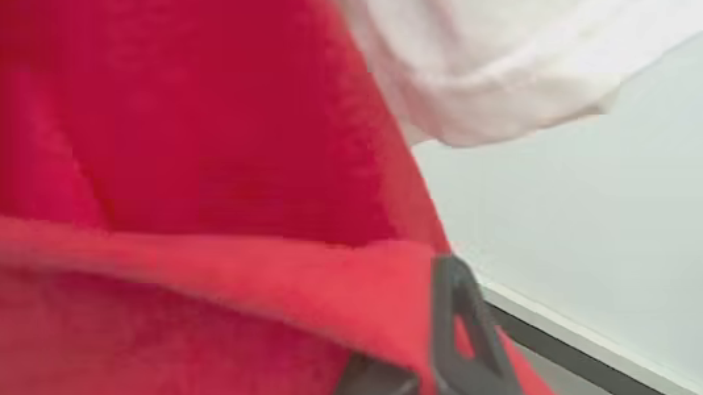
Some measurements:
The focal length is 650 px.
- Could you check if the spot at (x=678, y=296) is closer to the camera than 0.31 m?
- no
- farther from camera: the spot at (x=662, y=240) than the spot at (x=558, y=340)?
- no
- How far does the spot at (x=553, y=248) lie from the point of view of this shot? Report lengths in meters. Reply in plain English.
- 0.69 m.
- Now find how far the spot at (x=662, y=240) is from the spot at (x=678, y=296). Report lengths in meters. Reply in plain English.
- Roughly 0.06 m in a straight line.
